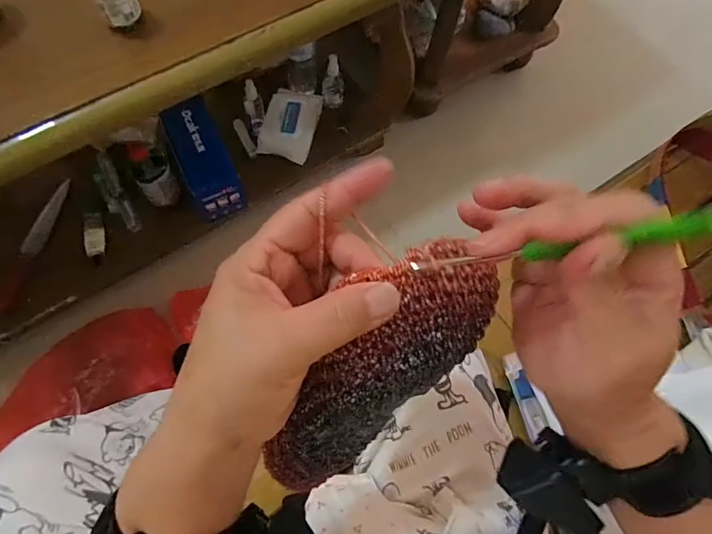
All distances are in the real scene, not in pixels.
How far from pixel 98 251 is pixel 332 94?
566 mm

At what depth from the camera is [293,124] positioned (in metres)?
0.888

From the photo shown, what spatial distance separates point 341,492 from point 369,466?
56 millimetres

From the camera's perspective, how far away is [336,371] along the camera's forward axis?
0.197 metres

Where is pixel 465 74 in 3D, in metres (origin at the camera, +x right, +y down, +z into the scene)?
(0.256, -0.457, 1.065)

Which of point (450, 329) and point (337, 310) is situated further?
point (450, 329)

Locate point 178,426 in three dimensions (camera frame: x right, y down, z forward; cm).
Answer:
(-7.4, 6.6, 17.6)

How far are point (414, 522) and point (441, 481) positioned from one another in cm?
4.6

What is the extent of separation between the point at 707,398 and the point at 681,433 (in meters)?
0.468

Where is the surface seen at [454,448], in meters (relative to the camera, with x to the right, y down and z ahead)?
(0.091, 0.171, 0.419)

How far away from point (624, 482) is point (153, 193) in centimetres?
75.7

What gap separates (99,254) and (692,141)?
1019mm

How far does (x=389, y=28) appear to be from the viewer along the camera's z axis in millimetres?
899

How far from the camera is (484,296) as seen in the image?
0.710 feet

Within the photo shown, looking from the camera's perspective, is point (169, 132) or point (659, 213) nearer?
point (659, 213)

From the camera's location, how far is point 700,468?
232mm

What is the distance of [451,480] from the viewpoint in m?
0.412

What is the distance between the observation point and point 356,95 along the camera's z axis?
36.48 inches

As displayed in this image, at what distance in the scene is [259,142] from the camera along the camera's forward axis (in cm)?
87.7

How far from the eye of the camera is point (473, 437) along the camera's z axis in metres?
0.421

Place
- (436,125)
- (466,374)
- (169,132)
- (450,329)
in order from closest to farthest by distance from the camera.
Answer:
(450,329) < (466,374) < (169,132) < (436,125)

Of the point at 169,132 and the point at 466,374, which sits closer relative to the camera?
the point at 466,374

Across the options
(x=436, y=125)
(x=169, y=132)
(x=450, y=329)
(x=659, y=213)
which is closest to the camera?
(x=659, y=213)
